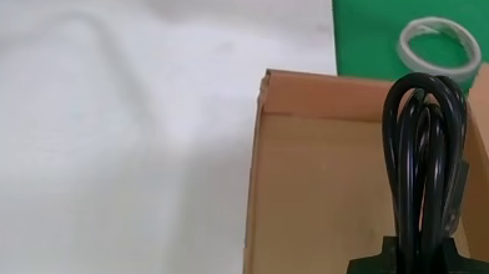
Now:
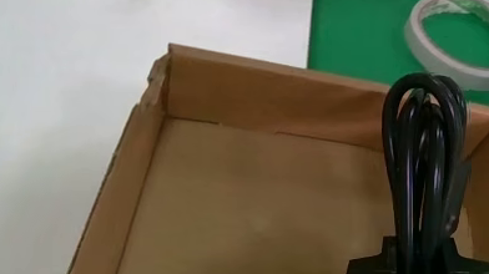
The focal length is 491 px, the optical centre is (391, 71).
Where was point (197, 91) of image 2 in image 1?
[282, 94]
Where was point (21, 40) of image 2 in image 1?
[168, 76]
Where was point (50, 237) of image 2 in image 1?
[214, 179]
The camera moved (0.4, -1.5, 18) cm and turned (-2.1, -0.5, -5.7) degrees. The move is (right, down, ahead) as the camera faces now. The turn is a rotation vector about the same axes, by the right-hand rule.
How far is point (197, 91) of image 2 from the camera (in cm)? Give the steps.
Match in image 1: (282, 94)
Lens distortion: small
Without the rotation = (282, 94) rotated by (2.1, 0.5, 5.7) degrees = (286, 65)
Parallax in x = 286 − 197 = 89 px
Pixels from centre = 286 − 391 = -105 px
Depth = (focal length × move right − pixels from centre × move ahead) ÷ parallax = (491 × 0.4 − (-105) × 18) ÷ 89 = (196.4 − (-1890)) ÷ 89 = 2086.4 ÷ 89 = 23.4 cm
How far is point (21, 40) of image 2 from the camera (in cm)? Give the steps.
Match in image 1: (168, 76)
Lens distortion: too large to triangulate
Depth ≈ 26.3 cm
